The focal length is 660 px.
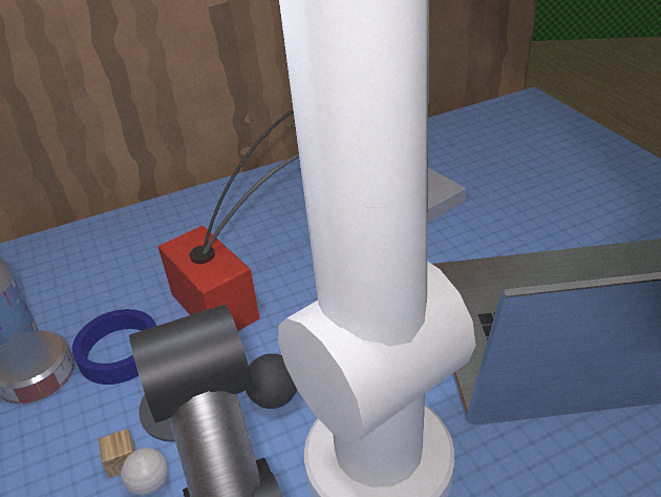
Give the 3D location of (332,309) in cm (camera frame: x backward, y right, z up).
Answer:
(-46.2, 0.1, -4.3)

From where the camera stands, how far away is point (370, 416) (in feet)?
1.523

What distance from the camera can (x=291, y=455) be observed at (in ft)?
2.131

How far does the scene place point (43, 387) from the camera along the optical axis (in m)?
0.713

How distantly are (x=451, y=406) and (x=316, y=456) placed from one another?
16.1 centimetres

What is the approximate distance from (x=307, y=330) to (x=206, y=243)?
331mm

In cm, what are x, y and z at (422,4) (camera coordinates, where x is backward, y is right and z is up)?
(-34.3, 4.8, 12.7)

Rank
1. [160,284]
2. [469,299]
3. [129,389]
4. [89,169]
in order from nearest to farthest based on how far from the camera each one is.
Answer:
[129,389] < [469,299] < [160,284] < [89,169]

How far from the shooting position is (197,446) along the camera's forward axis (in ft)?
1.314

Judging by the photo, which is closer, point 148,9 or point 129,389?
point 129,389

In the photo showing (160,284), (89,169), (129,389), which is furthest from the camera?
(89,169)

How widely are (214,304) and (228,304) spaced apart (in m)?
0.019

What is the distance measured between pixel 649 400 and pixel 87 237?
2.472 feet

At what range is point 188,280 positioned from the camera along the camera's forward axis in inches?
29.37

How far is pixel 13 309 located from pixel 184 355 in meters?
0.443

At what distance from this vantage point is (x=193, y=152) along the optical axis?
105.3 centimetres

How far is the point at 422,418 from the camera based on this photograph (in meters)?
0.553

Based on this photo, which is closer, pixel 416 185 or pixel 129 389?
pixel 416 185

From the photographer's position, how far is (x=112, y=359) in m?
0.765

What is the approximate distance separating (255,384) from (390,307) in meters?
0.265

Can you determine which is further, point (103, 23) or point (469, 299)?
point (103, 23)

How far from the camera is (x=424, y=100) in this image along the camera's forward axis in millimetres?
377

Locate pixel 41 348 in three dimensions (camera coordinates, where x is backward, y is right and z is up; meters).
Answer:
(-0.738, -0.324, -0.112)
